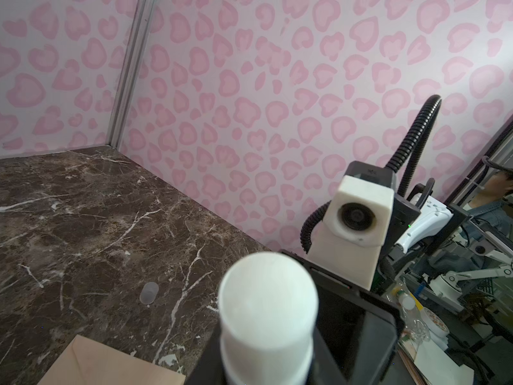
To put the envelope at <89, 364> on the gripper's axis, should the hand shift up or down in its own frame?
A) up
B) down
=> B
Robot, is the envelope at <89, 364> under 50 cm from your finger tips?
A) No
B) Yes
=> B
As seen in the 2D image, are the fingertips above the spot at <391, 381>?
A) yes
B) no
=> A
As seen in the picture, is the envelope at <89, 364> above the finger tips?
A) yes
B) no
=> B
